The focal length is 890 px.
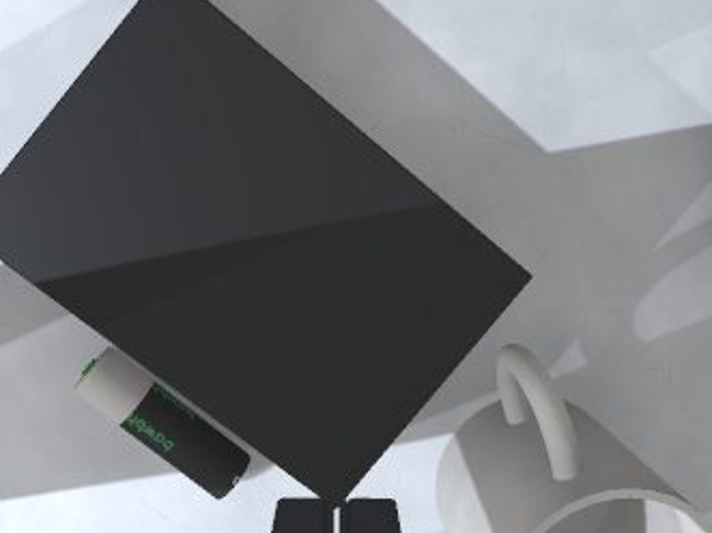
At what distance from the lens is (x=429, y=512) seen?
1.215ft

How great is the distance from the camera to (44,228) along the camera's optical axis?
0.29 m

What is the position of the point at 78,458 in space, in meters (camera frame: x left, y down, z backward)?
(0.110, 0.076, -0.350)

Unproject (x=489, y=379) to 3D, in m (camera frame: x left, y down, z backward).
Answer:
(-0.054, 0.046, -0.364)

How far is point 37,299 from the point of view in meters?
0.34

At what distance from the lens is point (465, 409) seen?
365mm

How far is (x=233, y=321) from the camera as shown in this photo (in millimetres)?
299

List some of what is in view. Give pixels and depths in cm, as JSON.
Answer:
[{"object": "battery", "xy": [162, 424], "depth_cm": 33.0}, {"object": "box", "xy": [246, 241], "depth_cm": 29.5}]

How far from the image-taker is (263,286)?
298mm

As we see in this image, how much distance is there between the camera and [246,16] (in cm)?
33.0

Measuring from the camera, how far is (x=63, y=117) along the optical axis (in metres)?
0.28
